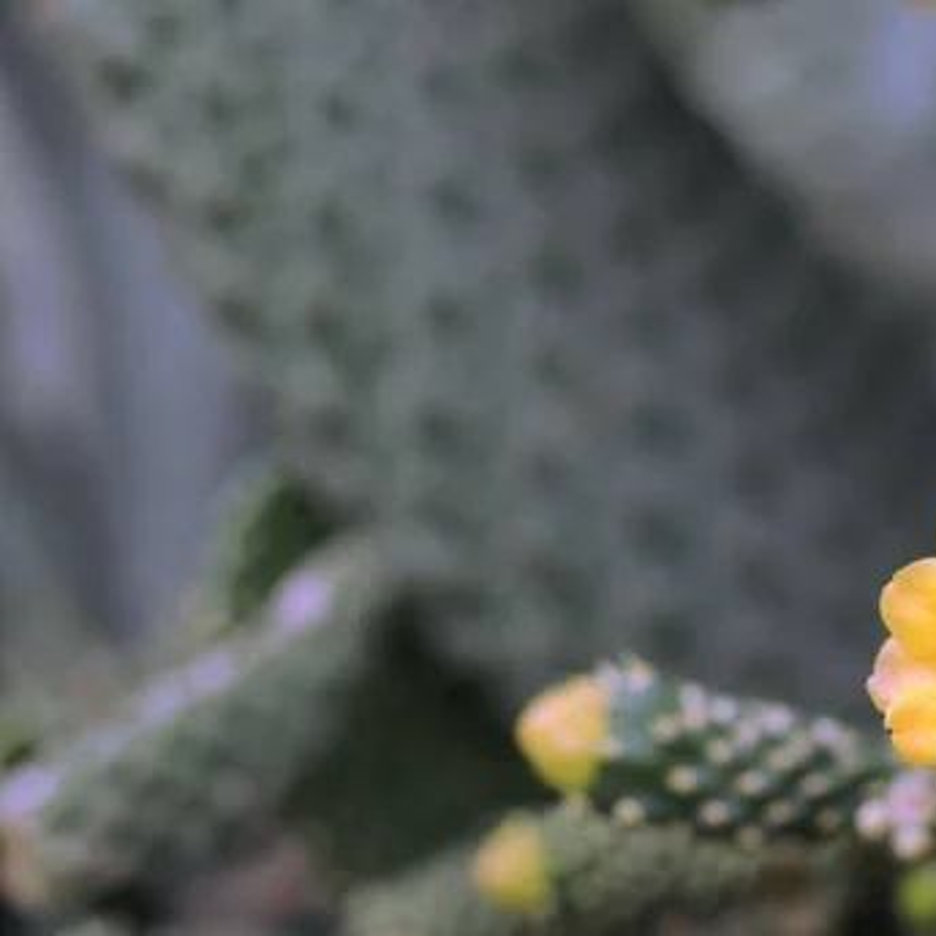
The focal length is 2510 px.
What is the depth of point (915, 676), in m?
0.28
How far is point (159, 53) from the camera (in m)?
0.45
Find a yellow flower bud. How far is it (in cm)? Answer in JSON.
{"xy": [567, 733], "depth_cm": 33.4}
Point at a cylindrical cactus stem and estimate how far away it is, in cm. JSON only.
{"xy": [700, 757], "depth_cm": 33.6}
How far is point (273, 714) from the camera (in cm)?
45.1
